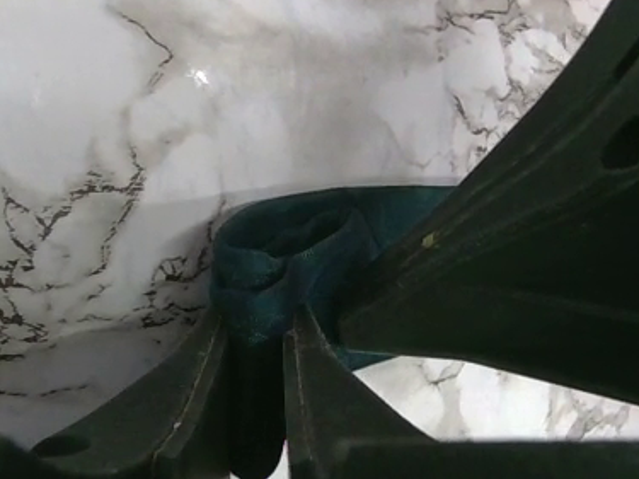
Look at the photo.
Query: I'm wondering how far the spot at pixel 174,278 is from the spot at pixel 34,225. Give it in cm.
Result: 3.5 cm
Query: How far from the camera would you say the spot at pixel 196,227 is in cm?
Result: 15.3 cm
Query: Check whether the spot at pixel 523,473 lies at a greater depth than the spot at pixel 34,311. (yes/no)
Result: no
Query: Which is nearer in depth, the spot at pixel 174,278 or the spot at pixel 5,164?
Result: the spot at pixel 5,164
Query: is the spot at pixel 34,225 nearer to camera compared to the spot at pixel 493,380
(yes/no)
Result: yes
